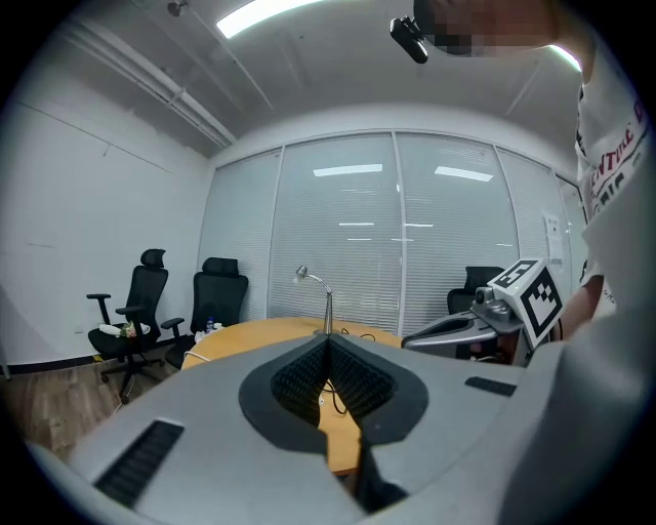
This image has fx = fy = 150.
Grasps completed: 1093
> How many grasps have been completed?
1093 grasps have been completed.
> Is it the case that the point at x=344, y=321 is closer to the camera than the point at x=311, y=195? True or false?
true
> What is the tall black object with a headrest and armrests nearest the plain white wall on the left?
It is a black office chair.
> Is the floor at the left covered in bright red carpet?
No, it looks like wood.
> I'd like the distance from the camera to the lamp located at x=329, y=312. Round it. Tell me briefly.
76cm or so.
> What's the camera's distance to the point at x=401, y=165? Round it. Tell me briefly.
Close to 109cm.
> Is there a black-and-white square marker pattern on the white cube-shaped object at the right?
Yes, the white cube-shaped object has black-and-white square marker patterns on it.
